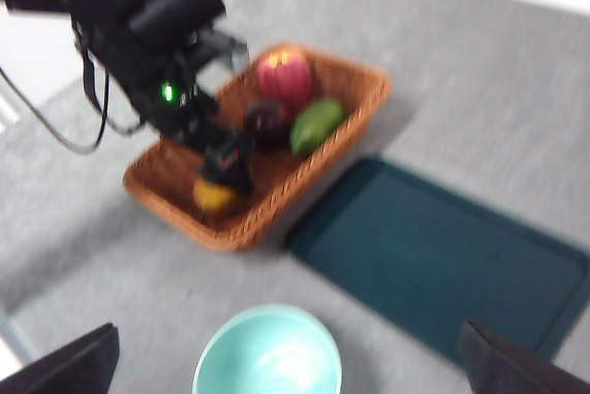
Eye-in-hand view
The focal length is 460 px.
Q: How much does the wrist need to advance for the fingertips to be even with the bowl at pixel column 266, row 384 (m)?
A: around 0.237 metres
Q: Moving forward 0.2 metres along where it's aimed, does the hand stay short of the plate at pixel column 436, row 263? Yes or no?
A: yes
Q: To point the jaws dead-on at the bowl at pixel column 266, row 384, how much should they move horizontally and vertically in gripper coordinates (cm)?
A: left 2.1 centimetres; down 21.5 centimetres
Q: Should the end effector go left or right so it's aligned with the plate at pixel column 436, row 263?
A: right
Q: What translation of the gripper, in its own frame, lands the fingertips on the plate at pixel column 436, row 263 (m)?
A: right 0.142 metres; down 0.126 metres; forward 0.303 metres
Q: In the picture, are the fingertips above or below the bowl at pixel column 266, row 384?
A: above
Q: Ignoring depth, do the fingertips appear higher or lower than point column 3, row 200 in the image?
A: lower
